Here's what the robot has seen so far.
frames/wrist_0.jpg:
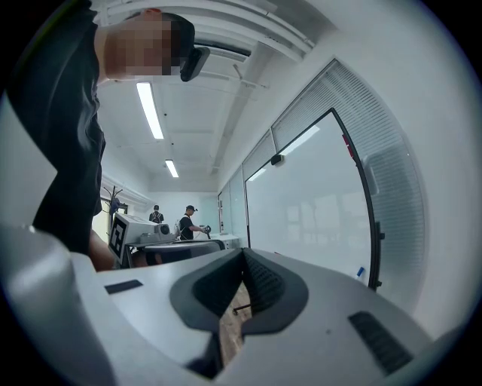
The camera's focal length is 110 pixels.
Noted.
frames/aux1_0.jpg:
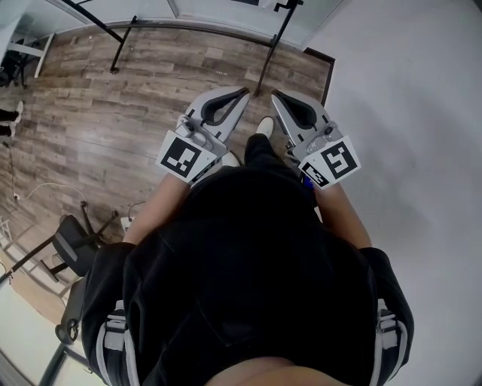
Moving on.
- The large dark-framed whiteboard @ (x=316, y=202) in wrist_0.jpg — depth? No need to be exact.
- 2 feet
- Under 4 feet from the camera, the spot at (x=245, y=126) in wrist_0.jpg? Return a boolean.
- False
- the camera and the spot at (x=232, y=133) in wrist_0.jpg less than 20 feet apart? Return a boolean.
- True
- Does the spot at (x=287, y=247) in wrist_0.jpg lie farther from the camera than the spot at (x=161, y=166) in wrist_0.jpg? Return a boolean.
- False
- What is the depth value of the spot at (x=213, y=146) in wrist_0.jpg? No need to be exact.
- 11 feet
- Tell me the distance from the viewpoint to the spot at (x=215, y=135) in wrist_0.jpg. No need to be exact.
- 9 feet
